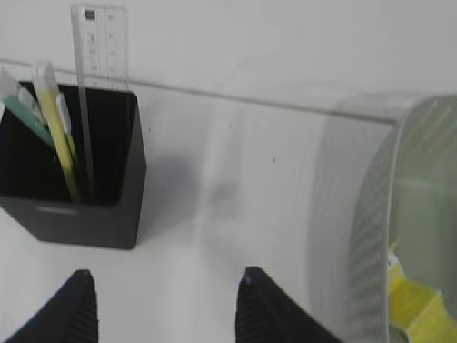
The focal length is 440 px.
The black pen holder at 87,224 sits on which side of the fingers, left or right?
left

Which is closer to the end-of-arm tool, the waste paper at 422,309 or the basket at 372,251?
the basket

How much does the wrist need to advance for the fingertips to be even with the black pen holder at 87,224?
~12.8 centimeters

